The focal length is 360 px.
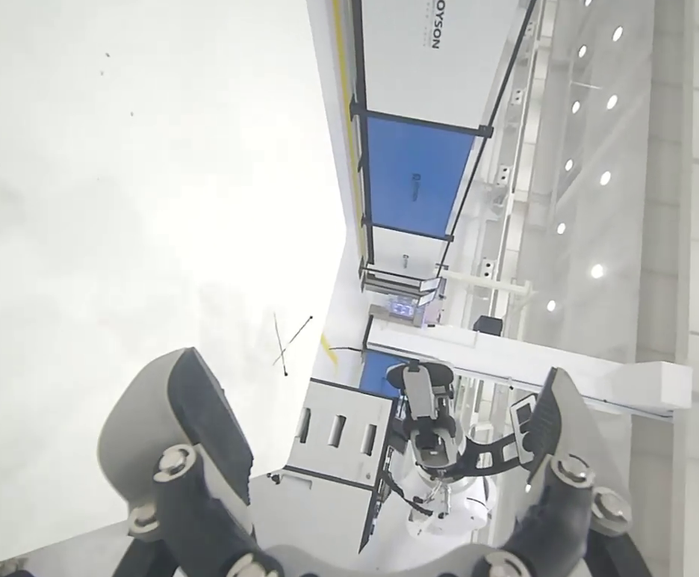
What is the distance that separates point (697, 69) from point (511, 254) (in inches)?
118.42

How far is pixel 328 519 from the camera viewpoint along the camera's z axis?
3.770 ft

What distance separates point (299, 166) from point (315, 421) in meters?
1.061

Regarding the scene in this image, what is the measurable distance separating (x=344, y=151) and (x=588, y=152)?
4.847 metres

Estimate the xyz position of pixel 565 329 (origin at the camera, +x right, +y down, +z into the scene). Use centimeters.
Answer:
(346.4, 63.9, 504.6)

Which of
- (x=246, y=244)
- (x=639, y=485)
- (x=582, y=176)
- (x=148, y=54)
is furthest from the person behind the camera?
(x=582, y=176)

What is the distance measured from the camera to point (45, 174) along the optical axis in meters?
0.200

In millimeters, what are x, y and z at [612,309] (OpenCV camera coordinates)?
(3643, 269, 4353)

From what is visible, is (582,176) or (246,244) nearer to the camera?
(246,244)

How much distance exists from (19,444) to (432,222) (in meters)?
3.493

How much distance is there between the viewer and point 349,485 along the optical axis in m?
1.197

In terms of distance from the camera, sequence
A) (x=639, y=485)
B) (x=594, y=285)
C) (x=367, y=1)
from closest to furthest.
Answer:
(x=367, y=1)
(x=639, y=485)
(x=594, y=285)

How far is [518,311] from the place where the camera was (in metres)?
5.847

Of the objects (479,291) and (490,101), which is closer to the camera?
(490,101)

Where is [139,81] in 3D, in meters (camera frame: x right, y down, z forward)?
(-0.131, -0.126, 0.251)

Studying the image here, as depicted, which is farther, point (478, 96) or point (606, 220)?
point (606, 220)

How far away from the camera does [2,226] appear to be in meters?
0.181

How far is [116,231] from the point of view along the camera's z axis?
244 mm

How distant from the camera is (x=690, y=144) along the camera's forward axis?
3.878 metres

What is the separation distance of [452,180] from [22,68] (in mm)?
3051

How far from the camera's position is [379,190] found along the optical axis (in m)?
3.327

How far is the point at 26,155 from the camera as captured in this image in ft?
0.624

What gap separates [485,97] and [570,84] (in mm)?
5402
